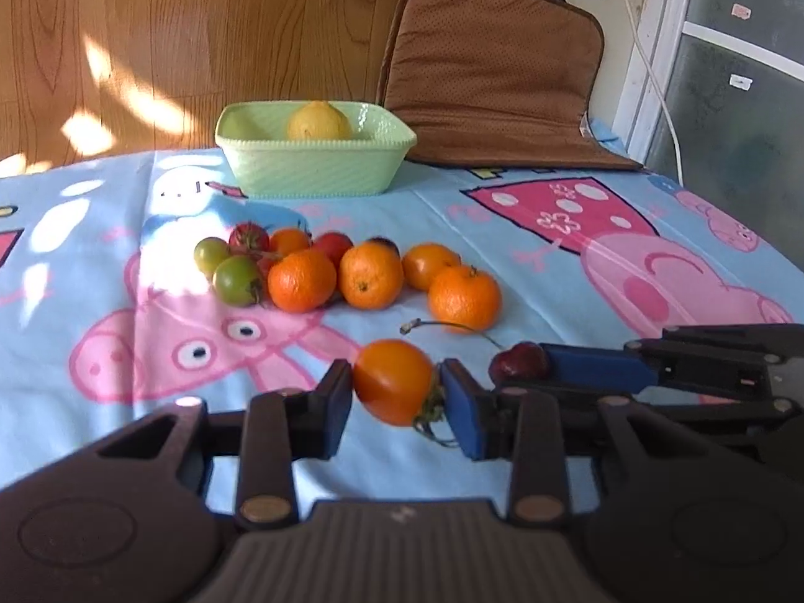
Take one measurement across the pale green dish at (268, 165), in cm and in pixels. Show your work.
Physical span ≈ 15.2 cm
Edge pixels: (221, 149), (408, 149)
Span in the image = 408 − 221 = 187 px
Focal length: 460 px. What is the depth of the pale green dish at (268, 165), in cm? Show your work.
Depth = focal length × physical span ÷ span in the image = 460 × 15.2 ÷ 187 = 37.4 cm
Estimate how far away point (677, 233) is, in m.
0.429
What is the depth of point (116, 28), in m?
0.382
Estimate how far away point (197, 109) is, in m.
0.483
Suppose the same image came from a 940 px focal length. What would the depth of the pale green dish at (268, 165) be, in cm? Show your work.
Depth = focal length × physical span ÷ span in the image = 940 × 15.2 ÷ 187 = 76.4 cm
